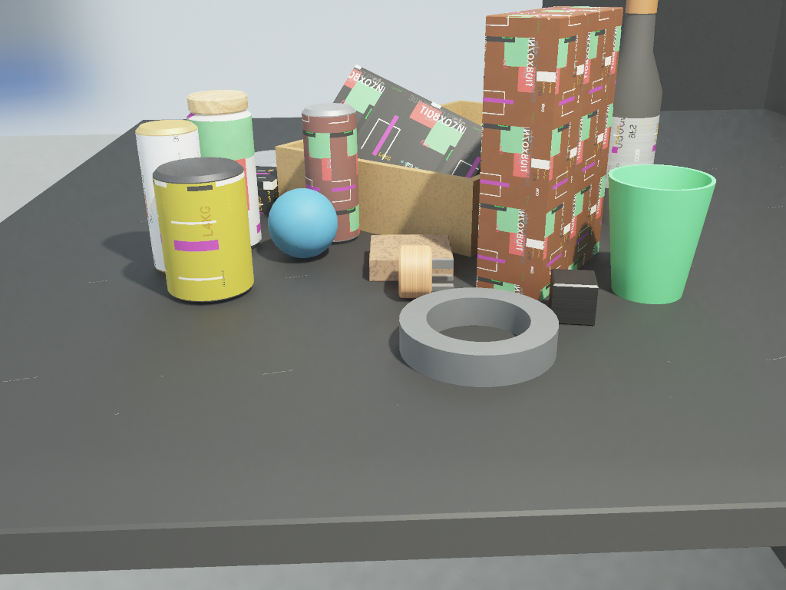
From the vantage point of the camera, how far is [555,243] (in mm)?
642

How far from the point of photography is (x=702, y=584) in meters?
1.40

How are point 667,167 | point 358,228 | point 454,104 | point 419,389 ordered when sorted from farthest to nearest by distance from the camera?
point 454,104
point 358,228
point 667,167
point 419,389

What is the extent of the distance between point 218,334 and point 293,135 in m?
0.75

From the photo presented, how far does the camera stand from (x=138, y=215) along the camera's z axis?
34.55 inches

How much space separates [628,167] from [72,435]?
18.90 inches

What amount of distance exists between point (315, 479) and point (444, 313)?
205mm

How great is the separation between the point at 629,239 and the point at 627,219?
0.67 inches

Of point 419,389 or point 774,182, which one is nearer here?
point 419,389

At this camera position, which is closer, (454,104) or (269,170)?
(269,170)

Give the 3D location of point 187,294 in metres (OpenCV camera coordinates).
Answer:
(-0.171, 0.000, 0.639)

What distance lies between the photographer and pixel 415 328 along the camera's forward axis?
54.4 cm

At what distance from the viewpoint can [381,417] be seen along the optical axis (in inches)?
18.98

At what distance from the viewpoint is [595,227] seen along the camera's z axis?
726 mm

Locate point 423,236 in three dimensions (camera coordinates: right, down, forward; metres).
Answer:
(0.029, -0.056, 0.734)

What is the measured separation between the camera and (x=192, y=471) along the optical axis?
0.43 m

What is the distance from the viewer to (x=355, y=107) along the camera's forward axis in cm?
81.8
